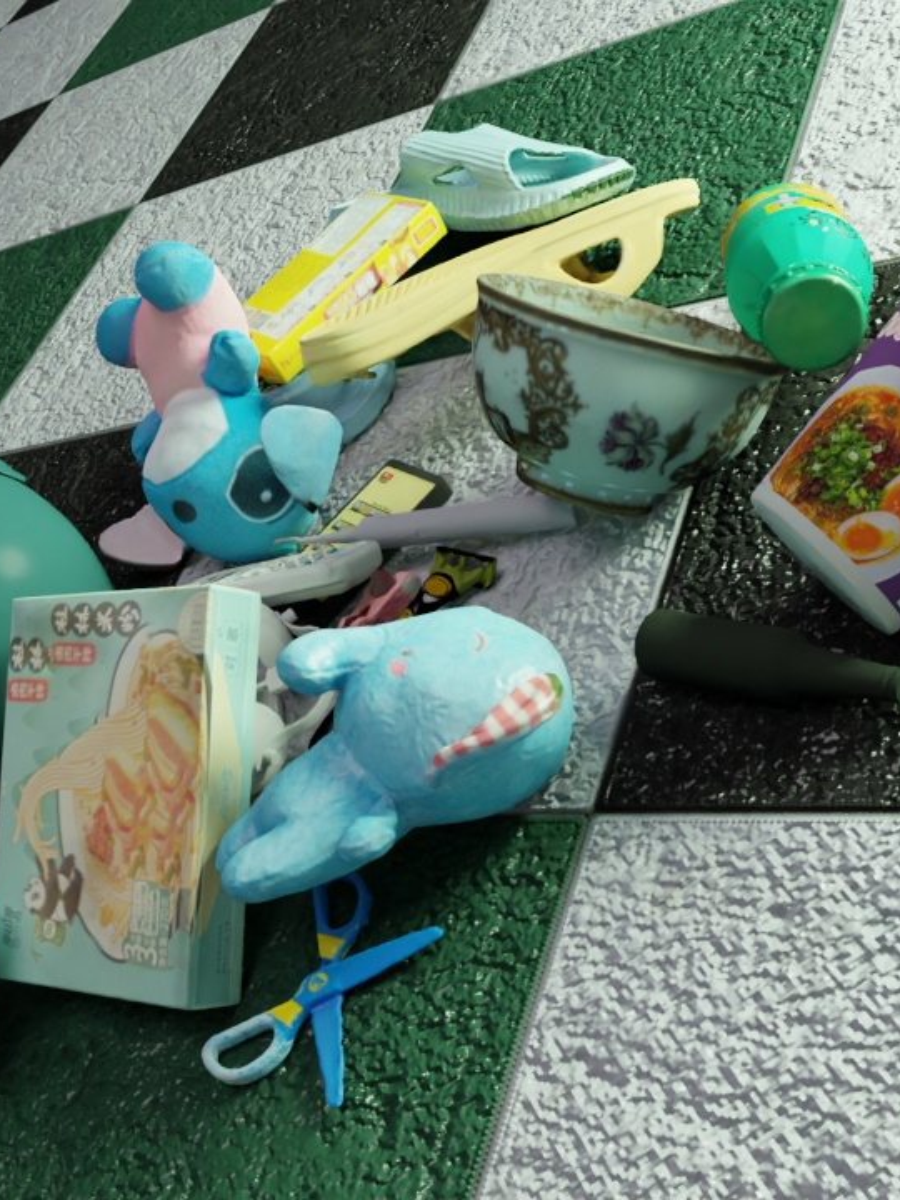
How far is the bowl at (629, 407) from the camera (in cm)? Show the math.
Edges: (473, 335), (769, 409)
Physical size ≈ 15.3 cm
Apparent size = sqrt((769 - 473)^2 + (409 - 335)^2) = 305 px
Focal length ≈ 1530 px
Depth = focal length * physical size / apparent size = 1530 * 15.3 / 305 = 76.8 cm
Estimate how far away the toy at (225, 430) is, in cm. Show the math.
Edges: (176, 241), (176, 564)
Physical size ≈ 19.7 cm
Apparent size = 564 - 241 = 323 px
Depth = focal length * physical size / apparent size = 1530 * 19.7 / 323 = 93.3 cm
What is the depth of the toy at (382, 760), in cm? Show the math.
Edges: (215, 855), (574, 710)
Physical size ≈ 17.3 cm
Apparent size = sqrt((574 - 215)^2 + (855 - 710)^2) = 387 px
Depth = focal length * physical size / apparent size = 1530 * 17.3 / 387 = 68.4 cm
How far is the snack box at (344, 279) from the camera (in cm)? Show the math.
Edges: (259, 375), (437, 208)
Physical size ≈ 15.7 cm
Apparent size = sqrt((437 - 259)^2 + (375 - 208)^2) = 244 px
Depth = focal length * physical size / apparent size = 1530 * 15.7 / 244 = 98.4 cm
